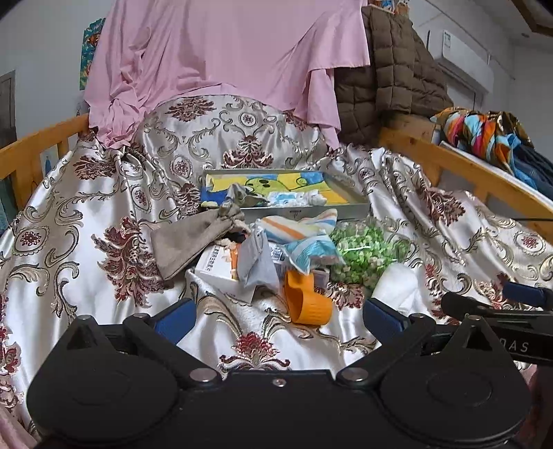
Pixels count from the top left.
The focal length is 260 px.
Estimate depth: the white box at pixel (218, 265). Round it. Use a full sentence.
Along the camera's viewing axis, the white box at pixel (218, 265) is 12 inches out.

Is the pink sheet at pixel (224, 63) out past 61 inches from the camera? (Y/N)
N.

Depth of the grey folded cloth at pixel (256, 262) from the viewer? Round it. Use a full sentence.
Measured from the camera, the grey folded cloth at pixel (256, 262) is 12 inches away.

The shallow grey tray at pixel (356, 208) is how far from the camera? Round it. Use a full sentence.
From the viewpoint of this photo, the shallow grey tray at pixel (356, 208) is 21 inches away.

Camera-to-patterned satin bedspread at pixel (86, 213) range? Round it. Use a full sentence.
Seen from the camera, the patterned satin bedspread at pixel (86, 213) lies at a depth of 12 inches.

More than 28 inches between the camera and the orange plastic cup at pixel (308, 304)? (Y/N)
N.

